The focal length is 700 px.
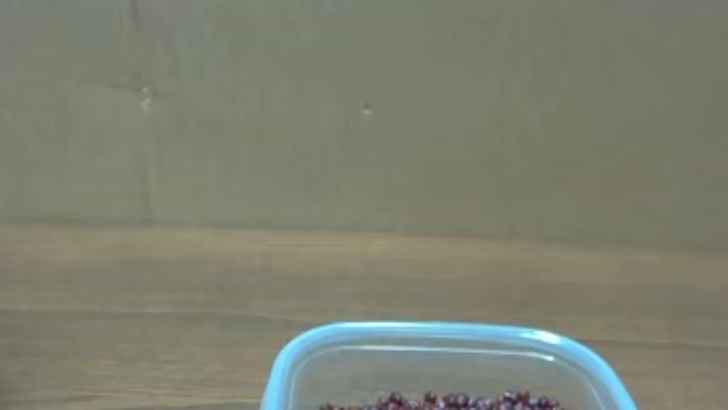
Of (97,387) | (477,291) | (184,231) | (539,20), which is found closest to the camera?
(97,387)

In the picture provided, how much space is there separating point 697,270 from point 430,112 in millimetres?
266

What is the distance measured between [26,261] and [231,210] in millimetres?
178

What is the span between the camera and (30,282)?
1.695 ft

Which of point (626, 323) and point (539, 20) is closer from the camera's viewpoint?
point (626, 323)

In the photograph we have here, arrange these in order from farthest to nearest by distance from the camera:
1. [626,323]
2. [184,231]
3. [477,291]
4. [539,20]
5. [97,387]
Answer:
[184,231]
[539,20]
[477,291]
[626,323]
[97,387]

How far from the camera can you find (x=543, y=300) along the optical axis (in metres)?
0.535

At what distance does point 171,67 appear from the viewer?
58.9cm

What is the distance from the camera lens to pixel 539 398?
0.345 metres

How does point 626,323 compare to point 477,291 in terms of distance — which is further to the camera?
point 477,291

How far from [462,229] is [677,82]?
21.8cm

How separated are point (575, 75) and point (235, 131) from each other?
0.959 feet

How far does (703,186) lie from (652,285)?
121mm

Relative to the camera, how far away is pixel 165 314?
19.12 inches

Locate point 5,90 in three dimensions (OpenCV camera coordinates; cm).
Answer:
(-31.0, -9.8, 59.4)

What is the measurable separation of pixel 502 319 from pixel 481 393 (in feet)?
0.521

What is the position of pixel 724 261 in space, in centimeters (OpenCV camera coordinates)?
(31.8, 5.1, 61.7)

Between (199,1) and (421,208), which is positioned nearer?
(199,1)

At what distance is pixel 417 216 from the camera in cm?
63.7

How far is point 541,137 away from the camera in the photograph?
2.008 feet

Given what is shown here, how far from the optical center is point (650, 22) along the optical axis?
22.77 inches

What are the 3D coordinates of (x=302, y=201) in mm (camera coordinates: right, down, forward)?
(-57, -2, 631)

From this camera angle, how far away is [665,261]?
61.0cm
